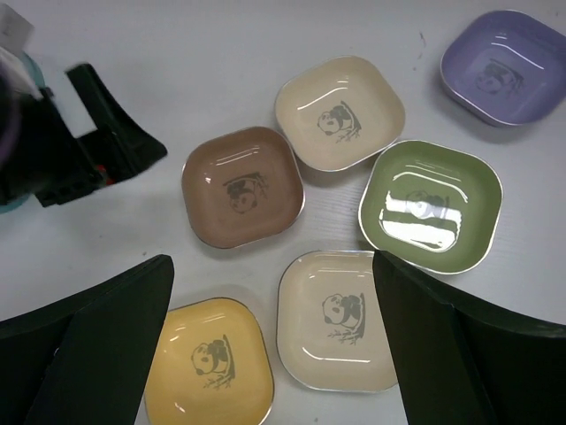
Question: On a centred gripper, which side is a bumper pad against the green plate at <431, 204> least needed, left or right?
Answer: left

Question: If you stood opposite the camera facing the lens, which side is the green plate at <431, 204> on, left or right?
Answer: left

